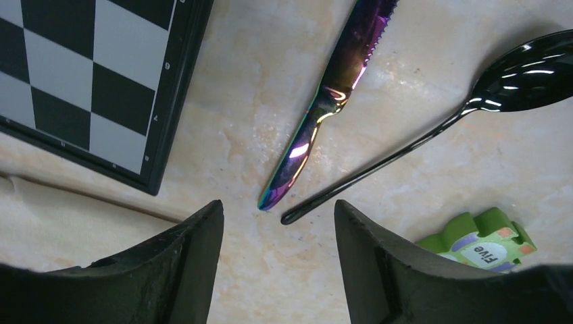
The purple-blue knife lies ahead of the gripper tips, along the gripper axis, by 3 inches.
Measured at the fingertips, my distance to the spoon @ <526, 82> is 5 inches.
Centering the tool tip on the purple-blue knife calls for a sideways translation of 2 inches to the right.
